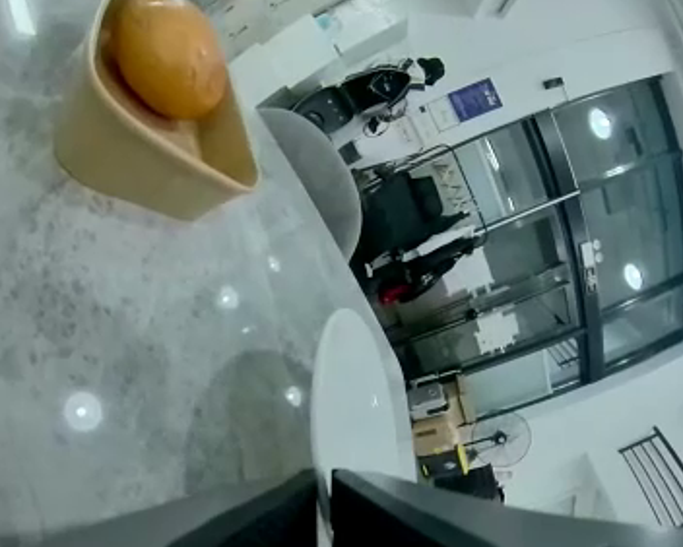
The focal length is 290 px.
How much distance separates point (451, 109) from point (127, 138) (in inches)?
118.62

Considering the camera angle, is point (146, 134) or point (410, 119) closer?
point (146, 134)

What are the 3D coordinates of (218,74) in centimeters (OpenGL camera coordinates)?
(-7.2, 12.5, -15.8)

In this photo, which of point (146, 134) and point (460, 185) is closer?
point (146, 134)

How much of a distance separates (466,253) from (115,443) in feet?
9.472

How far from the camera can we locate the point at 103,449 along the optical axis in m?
0.068

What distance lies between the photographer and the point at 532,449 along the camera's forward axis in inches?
123.59

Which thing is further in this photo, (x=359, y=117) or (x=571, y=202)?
(x=571, y=202)

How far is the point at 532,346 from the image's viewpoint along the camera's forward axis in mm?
3192

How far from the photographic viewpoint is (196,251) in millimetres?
160

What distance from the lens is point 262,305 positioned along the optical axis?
19.9 centimetres

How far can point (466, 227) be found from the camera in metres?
2.559

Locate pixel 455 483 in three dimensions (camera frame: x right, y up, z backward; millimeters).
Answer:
(1488, -2565, -2964)

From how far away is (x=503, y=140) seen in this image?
2733 millimetres

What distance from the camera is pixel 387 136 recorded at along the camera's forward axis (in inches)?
103.84

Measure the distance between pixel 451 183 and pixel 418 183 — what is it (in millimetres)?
891

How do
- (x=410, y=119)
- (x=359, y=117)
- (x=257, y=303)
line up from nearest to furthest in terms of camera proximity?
(x=257, y=303)
(x=359, y=117)
(x=410, y=119)

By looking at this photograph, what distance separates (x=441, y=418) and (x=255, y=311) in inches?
128.61

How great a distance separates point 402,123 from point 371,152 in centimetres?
38.5

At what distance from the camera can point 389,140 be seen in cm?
264.5

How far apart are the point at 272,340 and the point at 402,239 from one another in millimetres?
2008

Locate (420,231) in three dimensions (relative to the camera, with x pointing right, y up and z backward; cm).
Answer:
(56.8, 30.9, -212.8)

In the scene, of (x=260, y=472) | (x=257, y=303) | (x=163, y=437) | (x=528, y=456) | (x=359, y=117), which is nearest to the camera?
(x=163, y=437)
